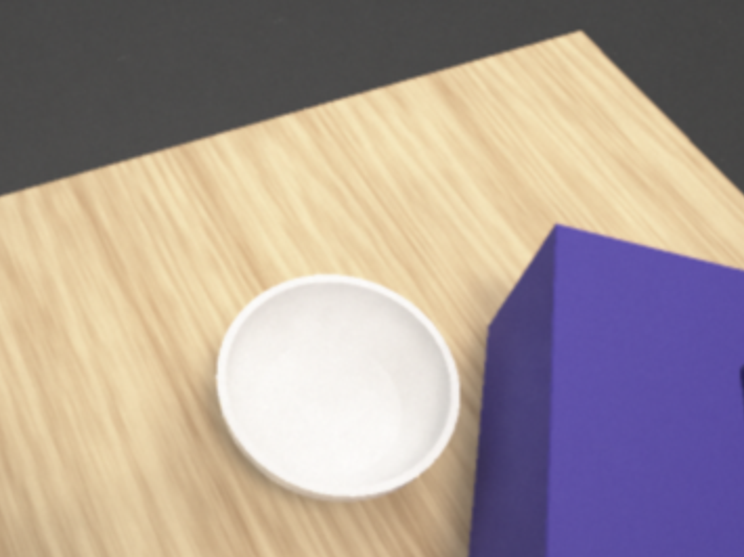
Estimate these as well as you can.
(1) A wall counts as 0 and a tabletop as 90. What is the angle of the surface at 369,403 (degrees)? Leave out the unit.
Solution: 90
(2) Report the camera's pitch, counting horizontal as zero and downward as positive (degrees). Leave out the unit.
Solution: 53
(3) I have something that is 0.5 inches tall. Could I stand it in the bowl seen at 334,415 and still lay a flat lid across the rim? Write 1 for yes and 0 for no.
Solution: 1
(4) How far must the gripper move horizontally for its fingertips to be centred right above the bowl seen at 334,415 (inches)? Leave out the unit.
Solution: 3.5
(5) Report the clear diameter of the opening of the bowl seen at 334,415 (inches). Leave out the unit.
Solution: 3.0
